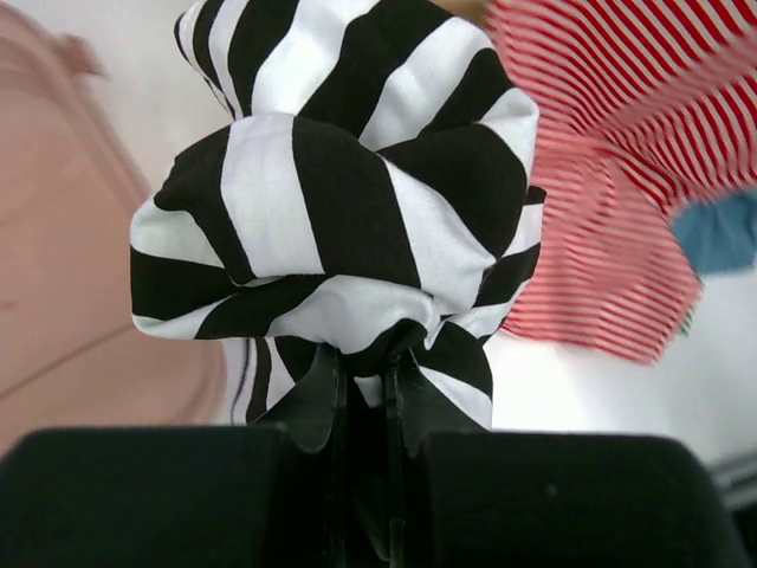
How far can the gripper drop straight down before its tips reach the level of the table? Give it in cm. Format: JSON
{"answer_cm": 29.8}
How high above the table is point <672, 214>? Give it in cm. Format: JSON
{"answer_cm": 6.9}
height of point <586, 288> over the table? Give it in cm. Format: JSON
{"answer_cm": 2.8}
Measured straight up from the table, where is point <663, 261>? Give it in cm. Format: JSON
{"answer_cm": 6.8}
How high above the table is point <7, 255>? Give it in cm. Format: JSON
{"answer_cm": 0.0}
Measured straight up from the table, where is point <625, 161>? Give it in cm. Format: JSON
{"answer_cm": 7.7}
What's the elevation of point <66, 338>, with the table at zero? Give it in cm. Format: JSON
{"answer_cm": 0.0}
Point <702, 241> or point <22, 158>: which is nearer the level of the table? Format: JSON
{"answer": "point <22, 158>"}
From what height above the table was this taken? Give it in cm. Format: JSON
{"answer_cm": 44.6}
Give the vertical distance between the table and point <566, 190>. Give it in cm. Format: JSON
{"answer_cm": 6.0}
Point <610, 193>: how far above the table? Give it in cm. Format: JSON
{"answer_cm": 6.8}
